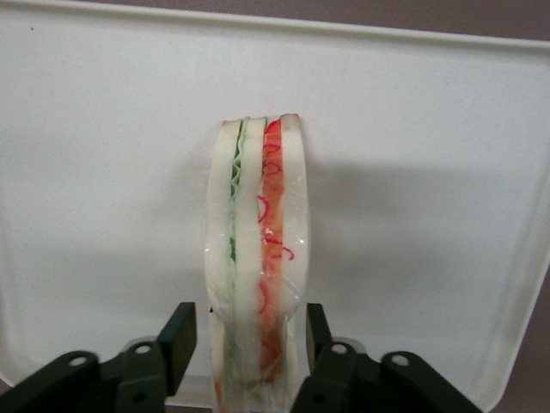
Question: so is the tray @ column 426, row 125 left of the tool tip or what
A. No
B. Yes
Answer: A.

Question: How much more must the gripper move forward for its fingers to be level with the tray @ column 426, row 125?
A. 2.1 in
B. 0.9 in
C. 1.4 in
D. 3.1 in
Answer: A.

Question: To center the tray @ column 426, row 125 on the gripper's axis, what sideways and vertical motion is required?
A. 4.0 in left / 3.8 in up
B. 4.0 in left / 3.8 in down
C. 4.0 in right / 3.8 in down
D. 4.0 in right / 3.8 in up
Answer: D.

